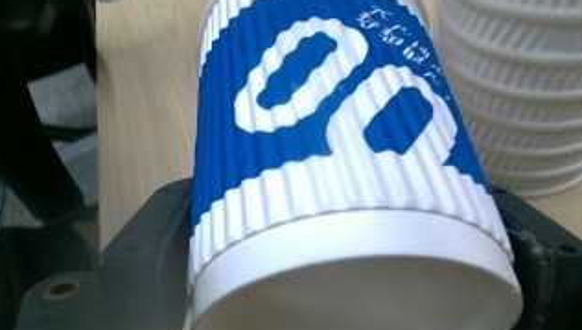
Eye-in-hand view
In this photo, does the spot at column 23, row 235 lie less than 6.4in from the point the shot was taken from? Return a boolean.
false
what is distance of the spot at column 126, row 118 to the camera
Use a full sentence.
The distance between the camera and the spot at column 126, row 118 comes out to 11.1in.
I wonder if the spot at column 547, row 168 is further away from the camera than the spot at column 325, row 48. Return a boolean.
true
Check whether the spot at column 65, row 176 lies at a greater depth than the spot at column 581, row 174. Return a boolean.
true
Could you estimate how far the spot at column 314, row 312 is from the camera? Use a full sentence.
Relative to the camera, the spot at column 314, row 312 sits at a depth of 2.5in.
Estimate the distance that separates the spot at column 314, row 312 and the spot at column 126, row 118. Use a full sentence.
The spot at column 126, row 118 lies at a distance from the spot at column 314, row 312 of about 10.0in.
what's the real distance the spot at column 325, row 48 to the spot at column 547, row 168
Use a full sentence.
The straight-line distance between the spot at column 325, row 48 and the spot at column 547, row 168 is 5.5in.
